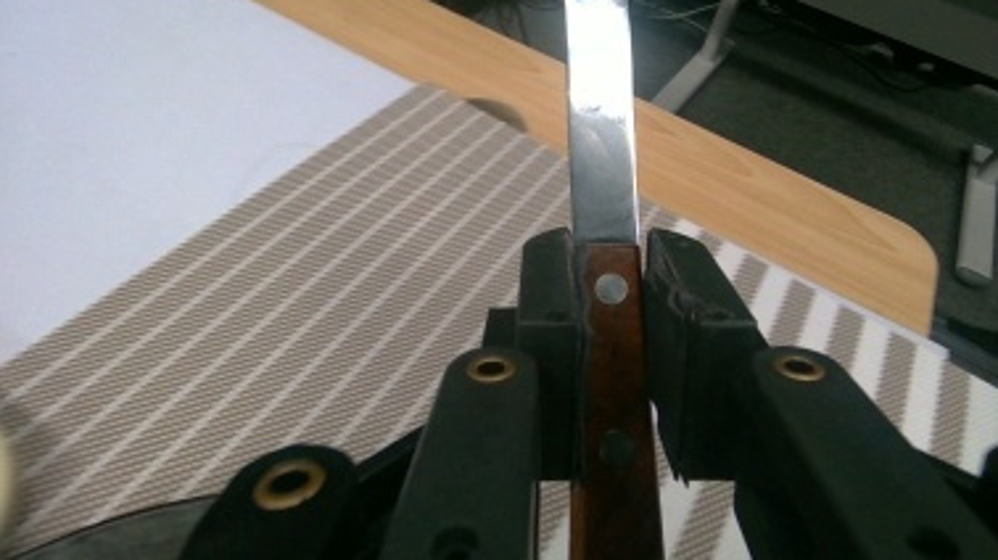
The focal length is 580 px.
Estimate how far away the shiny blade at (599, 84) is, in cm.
11.0
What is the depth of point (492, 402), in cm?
6.4
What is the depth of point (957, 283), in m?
1.200
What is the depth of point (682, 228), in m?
0.264
